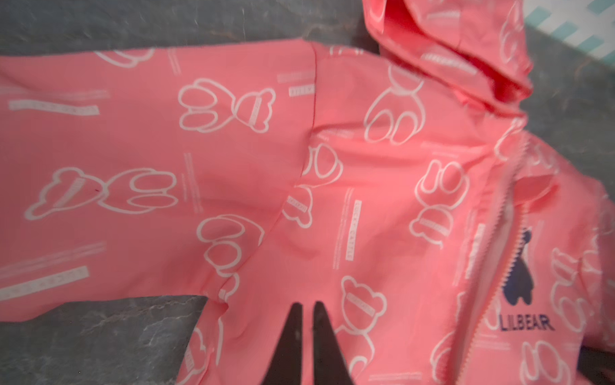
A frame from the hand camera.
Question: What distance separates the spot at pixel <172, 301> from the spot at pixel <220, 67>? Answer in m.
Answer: 0.157

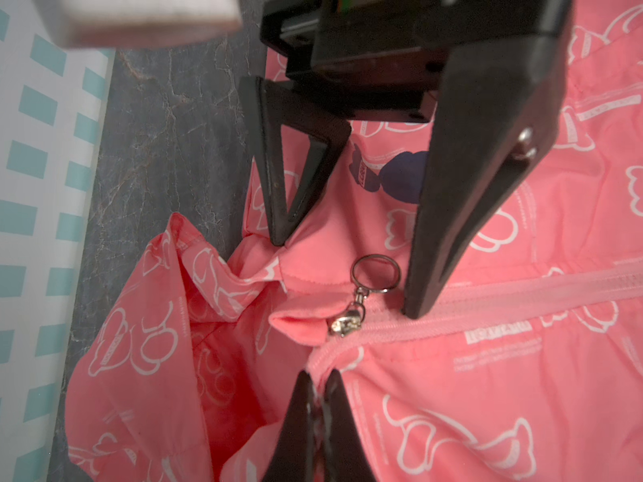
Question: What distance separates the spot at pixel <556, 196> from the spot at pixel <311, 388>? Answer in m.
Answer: 0.159

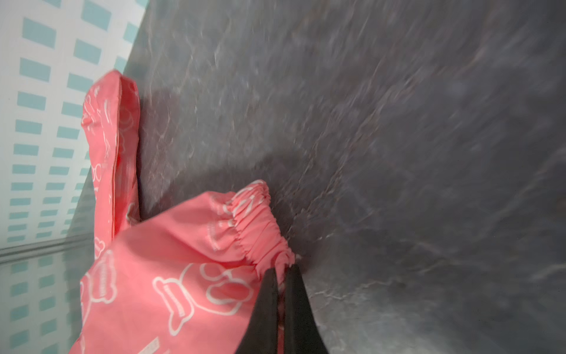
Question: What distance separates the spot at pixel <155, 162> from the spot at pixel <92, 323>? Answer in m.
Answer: 0.165

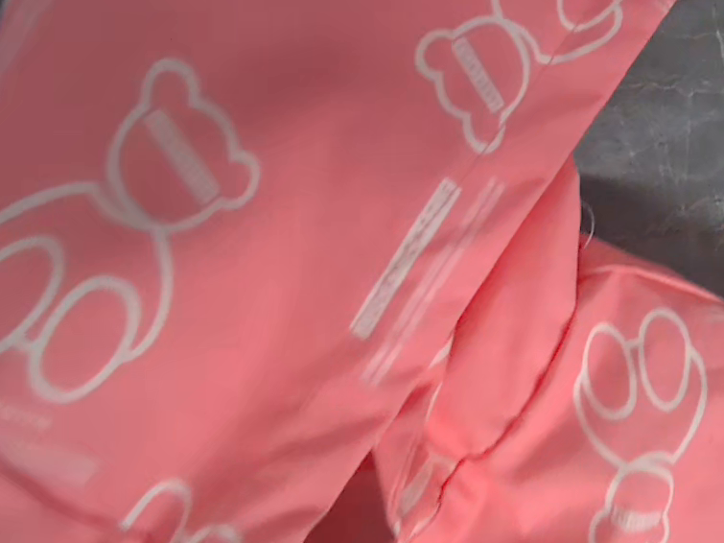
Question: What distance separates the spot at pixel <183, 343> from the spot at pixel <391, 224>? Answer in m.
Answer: 0.053

